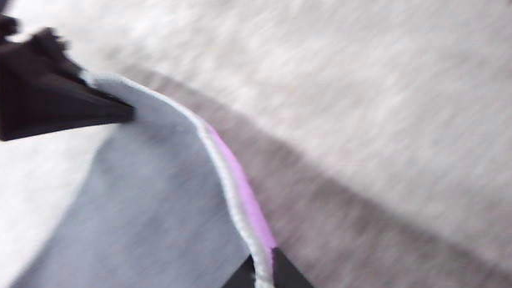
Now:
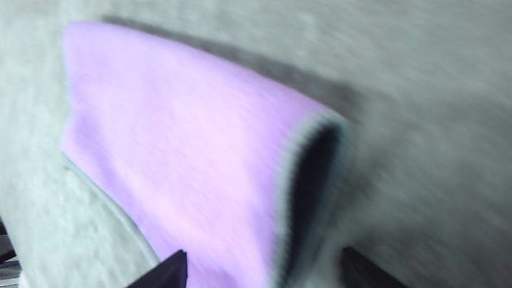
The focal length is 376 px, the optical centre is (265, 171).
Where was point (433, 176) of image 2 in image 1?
out of view
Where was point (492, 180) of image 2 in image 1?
out of view
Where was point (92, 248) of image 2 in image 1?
out of view
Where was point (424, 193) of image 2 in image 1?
out of view
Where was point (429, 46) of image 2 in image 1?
out of view
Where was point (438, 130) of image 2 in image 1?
out of view
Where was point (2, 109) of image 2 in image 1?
out of view
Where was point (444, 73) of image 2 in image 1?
out of view
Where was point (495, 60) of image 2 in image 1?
out of view
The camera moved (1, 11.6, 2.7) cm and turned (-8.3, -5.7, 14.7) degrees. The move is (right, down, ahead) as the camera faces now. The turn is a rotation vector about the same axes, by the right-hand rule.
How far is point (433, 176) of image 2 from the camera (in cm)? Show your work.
Same point in image 1: out of view, so can't triangulate
Estimated depth: about 10.4 cm
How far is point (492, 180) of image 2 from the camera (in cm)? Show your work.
Same point in image 1: out of view, so can't triangulate
Estimated depth: about 9.4 cm
